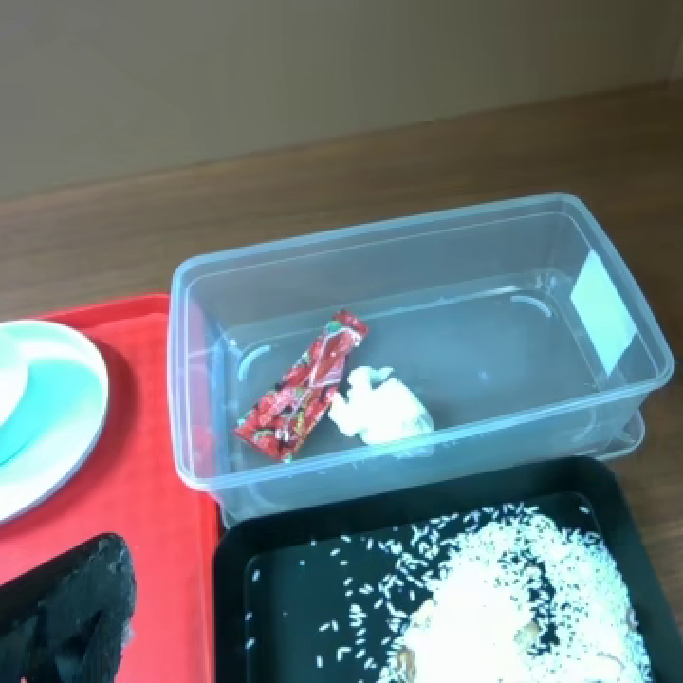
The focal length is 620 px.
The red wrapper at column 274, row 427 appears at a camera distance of 45.7 centimeters.
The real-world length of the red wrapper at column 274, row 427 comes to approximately 12.9 centimeters.
